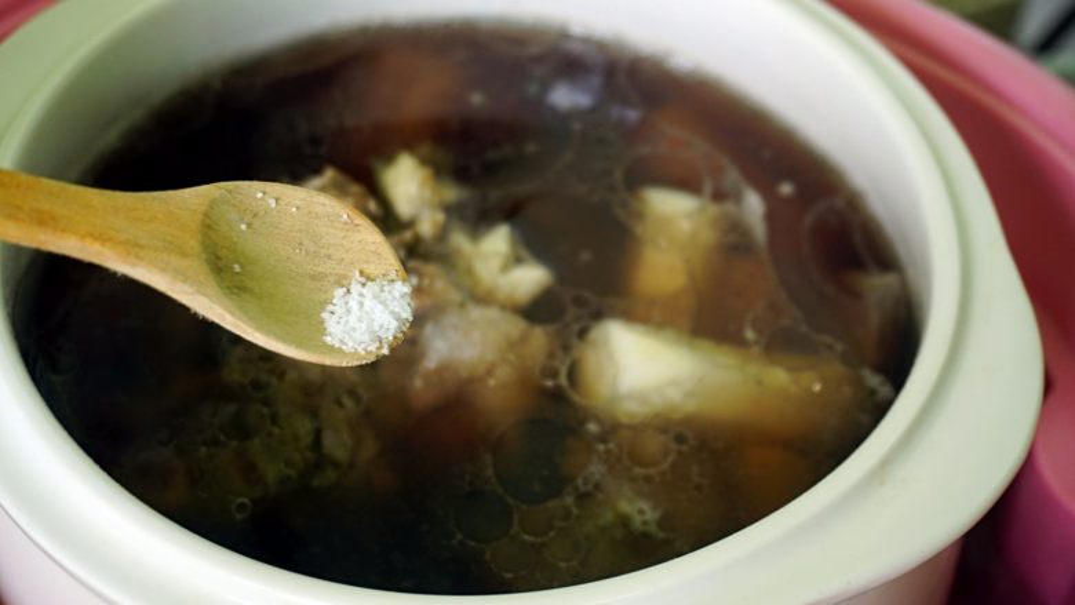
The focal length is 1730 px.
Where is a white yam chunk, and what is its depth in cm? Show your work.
Location: (706, 381)
Endpoints: (576, 364), (860, 394)
Size in pixels = √((860 - 576)² + (394 - 364)²) = 286 px
Physical size ≈ 5.8 cm
Depth = focal length · physical size / size in pixels = 1730 · 5.8 / 286 = 35.1 cm
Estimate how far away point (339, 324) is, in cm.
30.3
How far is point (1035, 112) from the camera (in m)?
0.366
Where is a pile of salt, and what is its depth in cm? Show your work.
Location: (368, 314)
Endpoints: (324, 336), (410, 295)
Size in pixels = √((410 - 324)² + (336 - 295)²) = 95 px
Physical size ≈ 1.7 cm
Depth = focal length · physical size / size in pixels = 1730 · 1.7 / 95 = 31.0 cm
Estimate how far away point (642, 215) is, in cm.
38.6
